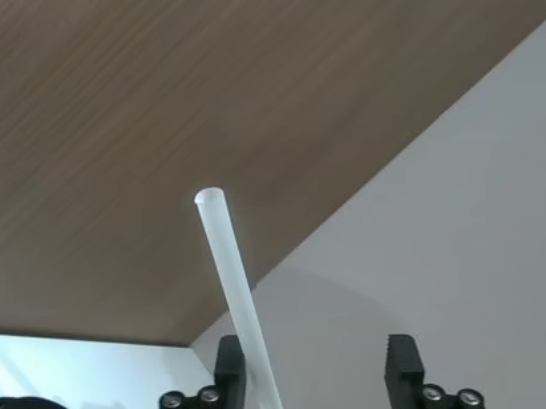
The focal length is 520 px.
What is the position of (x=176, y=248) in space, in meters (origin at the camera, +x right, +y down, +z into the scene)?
(-0.102, 0.047, 0.554)

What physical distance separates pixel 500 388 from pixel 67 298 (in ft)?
1.737

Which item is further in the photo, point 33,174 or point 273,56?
point 273,56

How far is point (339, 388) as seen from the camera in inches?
27.67

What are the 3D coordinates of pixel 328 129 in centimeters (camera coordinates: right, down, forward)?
(6.1, -8.1, 57.5)

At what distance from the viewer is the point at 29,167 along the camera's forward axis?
1.154 feet

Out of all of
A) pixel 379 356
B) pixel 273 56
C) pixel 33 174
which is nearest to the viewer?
pixel 33 174

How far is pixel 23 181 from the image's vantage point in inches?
14.05

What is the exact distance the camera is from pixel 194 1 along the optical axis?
0.342 meters

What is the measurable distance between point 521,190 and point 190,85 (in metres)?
0.491

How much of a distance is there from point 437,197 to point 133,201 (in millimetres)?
435

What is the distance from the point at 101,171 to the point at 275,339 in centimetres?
42.9

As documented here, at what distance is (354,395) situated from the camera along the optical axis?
69.5 cm

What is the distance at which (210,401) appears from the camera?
0.143 m

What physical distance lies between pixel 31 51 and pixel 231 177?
25.2cm

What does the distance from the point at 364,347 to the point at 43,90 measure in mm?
535

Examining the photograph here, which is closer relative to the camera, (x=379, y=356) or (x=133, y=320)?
(x=133, y=320)

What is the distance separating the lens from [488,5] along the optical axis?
602 millimetres

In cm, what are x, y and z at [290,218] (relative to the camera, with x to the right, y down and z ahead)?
(2.3, 1.9, 68.0)

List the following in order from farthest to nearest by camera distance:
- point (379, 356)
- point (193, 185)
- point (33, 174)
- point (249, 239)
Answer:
point (379, 356) > point (249, 239) > point (193, 185) > point (33, 174)

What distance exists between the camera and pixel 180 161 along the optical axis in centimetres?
45.2

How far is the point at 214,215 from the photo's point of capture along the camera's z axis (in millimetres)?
151

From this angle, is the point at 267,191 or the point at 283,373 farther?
the point at 283,373
